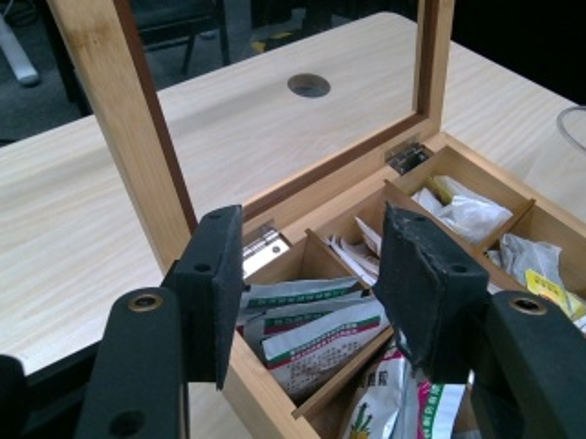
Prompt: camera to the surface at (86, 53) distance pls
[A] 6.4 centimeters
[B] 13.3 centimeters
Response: [B]

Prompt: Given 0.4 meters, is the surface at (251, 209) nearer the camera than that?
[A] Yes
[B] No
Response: [A]

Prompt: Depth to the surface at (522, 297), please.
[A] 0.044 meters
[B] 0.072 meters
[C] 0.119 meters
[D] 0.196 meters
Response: [B]

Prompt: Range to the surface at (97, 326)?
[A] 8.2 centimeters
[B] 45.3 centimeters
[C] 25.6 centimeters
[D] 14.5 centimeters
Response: [C]

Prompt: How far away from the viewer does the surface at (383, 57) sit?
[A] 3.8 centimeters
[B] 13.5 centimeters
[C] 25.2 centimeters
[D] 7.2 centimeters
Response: [C]

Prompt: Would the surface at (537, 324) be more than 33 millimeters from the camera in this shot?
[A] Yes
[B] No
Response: [A]

